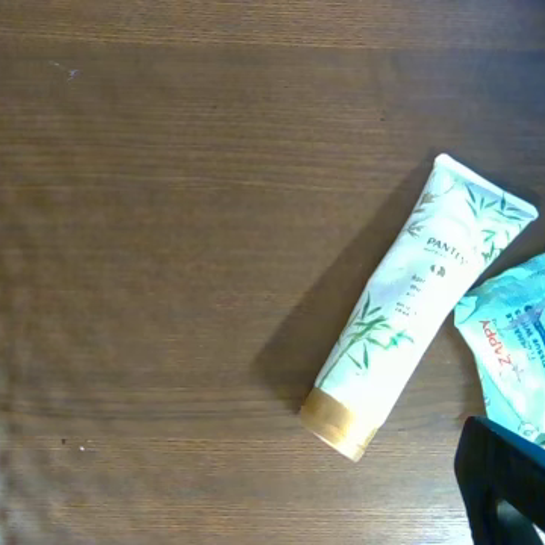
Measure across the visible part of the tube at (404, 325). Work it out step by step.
Real size ≈ 21.0 cm
Edge pixels: (334, 447), (489, 182)
Apparent size = √((489 − 334)² + (447 − 182)²) = 307 px
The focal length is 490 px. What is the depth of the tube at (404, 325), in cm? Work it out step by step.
Depth = focal length × real size ÷ apparent size = 490 × 21.0 ÷ 307 = 33.5 cm
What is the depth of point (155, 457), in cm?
34.8
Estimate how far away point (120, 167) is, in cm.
35.3
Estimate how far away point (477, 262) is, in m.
0.33
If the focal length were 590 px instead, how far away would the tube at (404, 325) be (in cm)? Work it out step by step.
Depth = focal length × real size ÷ apparent size = 590 × 21.0 ÷ 307 = 40.4 cm
